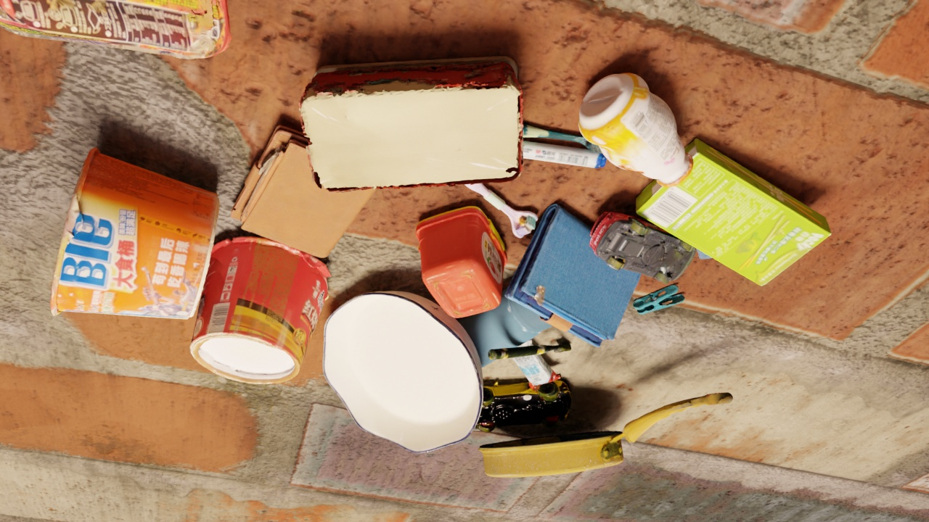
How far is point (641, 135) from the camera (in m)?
0.517
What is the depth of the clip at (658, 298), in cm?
75.3
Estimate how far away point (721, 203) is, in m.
0.611
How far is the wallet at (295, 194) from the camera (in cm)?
62.7
